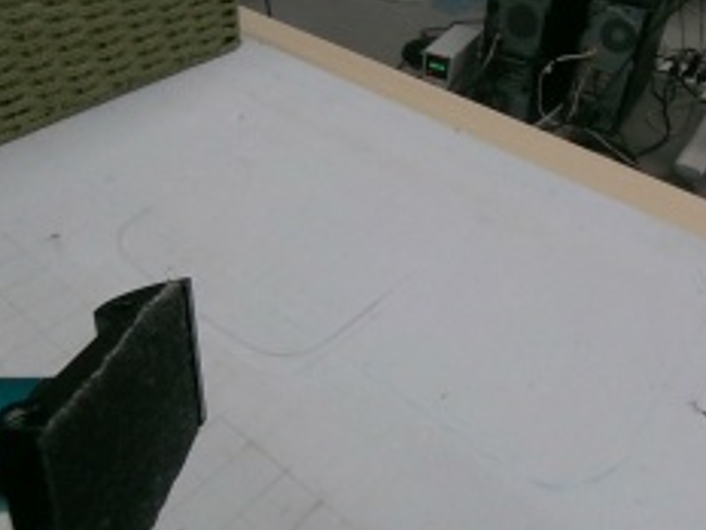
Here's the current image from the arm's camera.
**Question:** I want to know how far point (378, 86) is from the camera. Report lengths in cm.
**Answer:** Roughly 52.6 centimeters.

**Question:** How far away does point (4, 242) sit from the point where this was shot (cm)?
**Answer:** About 36.3 centimeters.

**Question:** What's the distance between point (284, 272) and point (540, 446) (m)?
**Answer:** Looks like 0.155 meters.

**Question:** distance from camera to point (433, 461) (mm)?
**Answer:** I'd estimate 264 millimeters.

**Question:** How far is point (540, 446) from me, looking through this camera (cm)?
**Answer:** The camera is 26.9 centimeters from point (540, 446).

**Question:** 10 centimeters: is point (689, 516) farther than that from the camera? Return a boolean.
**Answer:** true

